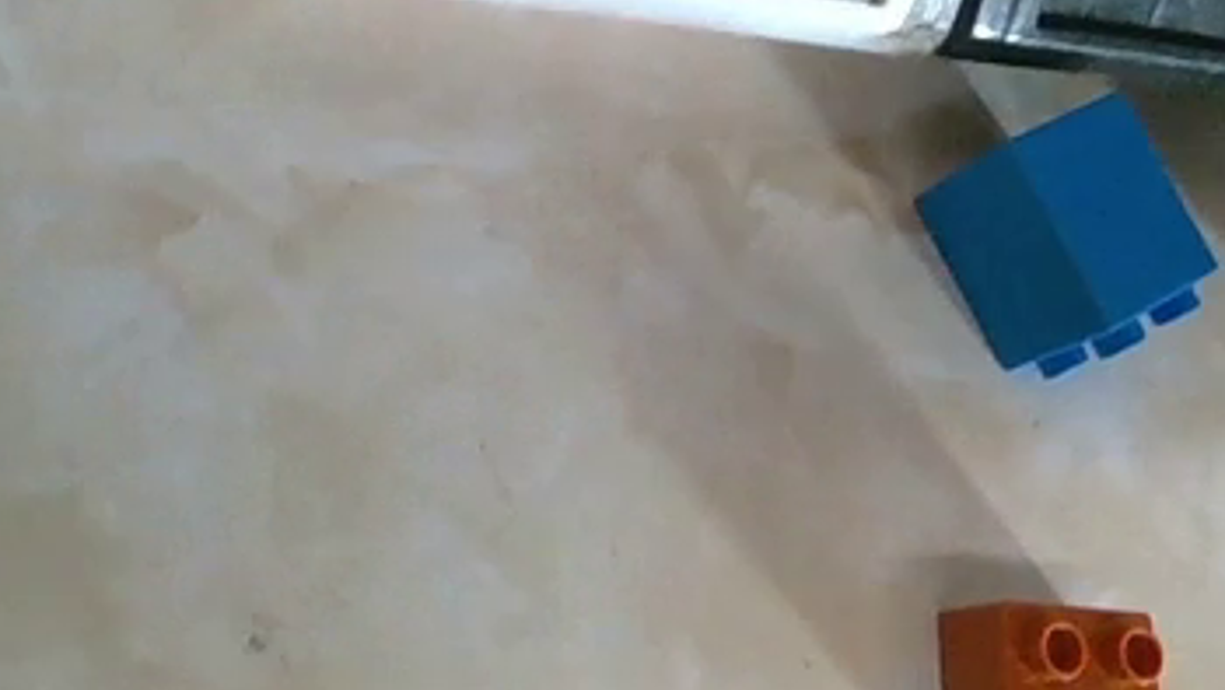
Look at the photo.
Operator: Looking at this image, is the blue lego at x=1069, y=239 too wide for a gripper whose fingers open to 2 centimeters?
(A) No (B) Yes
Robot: (B)
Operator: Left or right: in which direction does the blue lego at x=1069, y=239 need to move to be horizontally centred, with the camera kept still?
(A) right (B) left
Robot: (B)
